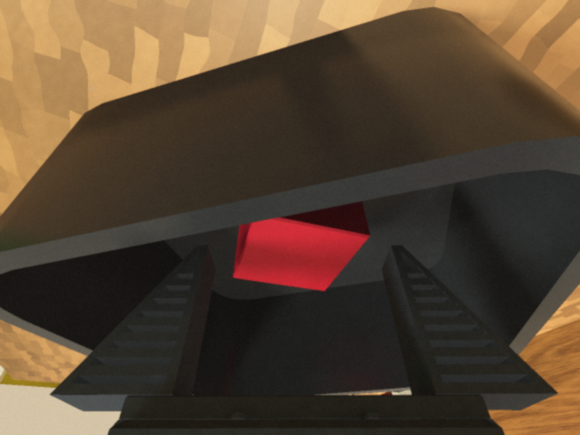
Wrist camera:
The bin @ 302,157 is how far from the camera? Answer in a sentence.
It's roughly 2.8 in from the lens.

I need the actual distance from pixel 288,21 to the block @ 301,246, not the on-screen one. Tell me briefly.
3.3 in

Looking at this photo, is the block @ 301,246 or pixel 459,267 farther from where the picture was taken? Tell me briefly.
Probably pixel 459,267.

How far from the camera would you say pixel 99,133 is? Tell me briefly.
4.4 in.

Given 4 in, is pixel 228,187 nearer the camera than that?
Yes.

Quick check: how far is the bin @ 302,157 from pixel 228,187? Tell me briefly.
roughly 0.7 in

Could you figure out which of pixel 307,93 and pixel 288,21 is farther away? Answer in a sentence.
I'd go with pixel 288,21.

